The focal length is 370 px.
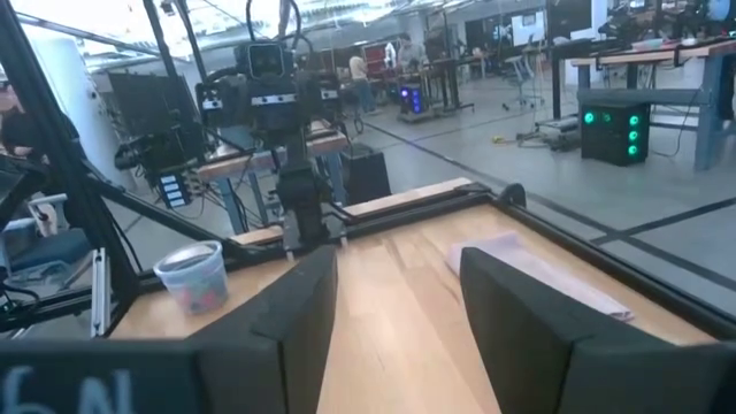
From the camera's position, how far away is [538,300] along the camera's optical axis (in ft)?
0.237

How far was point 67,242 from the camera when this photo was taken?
228.0 centimetres

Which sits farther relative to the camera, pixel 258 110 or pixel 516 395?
pixel 258 110

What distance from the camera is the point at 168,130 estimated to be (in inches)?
78.05

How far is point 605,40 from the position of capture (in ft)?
10.591

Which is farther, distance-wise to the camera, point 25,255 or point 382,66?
point 382,66

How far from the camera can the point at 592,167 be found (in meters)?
3.134

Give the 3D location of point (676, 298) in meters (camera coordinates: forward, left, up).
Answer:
(0.397, -0.334, -0.101)

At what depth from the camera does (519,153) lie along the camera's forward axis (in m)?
3.838

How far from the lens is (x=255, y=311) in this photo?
67 mm

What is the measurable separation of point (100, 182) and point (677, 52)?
135.98 inches

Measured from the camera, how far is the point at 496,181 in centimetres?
325.6

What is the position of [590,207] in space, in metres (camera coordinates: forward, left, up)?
(2.470, -1.495, -0.021)

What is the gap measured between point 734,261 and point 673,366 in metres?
2.356

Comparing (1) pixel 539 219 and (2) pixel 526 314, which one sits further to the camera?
(1) pixel 539 219

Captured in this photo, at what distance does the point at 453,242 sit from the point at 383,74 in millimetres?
4836

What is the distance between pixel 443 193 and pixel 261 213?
1.623m

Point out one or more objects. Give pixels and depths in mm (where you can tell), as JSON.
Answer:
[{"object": "tupperware", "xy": [193, 276], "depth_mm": 567}, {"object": "cloth", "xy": [541, 276]}]
